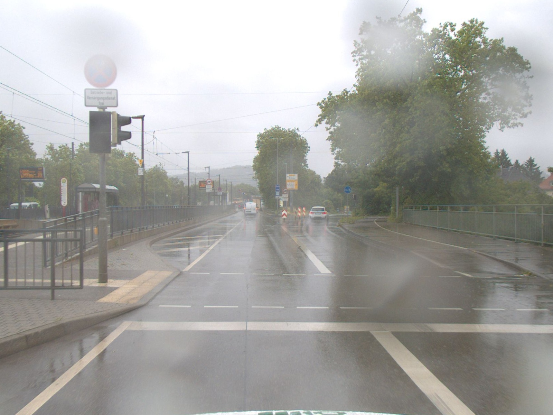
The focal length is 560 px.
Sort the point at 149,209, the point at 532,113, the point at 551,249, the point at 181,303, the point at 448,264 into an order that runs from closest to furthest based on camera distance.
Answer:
the point at 181,303
the point at 448,264
the point at 551,249
the point at 149,209
the point at 532,113

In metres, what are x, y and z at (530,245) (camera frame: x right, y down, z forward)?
(8.44, 1.19, 18.61)

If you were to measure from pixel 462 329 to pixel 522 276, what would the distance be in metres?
6.63

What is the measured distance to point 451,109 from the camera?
38.3 metres

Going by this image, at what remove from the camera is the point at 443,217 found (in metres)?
30.1

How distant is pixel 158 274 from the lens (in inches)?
465

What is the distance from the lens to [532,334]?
6852 mm

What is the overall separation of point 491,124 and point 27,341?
3396 centimetres

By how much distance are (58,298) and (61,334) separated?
2.31 metres

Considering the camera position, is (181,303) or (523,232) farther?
(523,232)

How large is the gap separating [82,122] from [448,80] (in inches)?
1190

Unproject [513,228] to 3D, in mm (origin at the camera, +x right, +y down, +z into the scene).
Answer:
(8827, 755, 20819)

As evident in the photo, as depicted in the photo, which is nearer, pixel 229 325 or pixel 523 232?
pixel 229 325

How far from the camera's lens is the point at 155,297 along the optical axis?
29.4ft

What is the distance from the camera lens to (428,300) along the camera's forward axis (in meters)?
9.09

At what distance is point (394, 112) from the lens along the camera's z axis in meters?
37.3

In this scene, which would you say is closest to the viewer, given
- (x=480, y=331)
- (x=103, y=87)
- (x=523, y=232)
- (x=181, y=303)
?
(x=480, y=331)

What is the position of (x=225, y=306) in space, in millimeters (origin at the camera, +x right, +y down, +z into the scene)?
(-775, 1431, 8473)

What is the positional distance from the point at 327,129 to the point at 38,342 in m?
37.9

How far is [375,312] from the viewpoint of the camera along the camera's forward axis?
8.13m

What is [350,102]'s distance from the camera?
3945 centimetres

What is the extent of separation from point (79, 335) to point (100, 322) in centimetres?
68

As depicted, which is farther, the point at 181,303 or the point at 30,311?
the point at 181,303
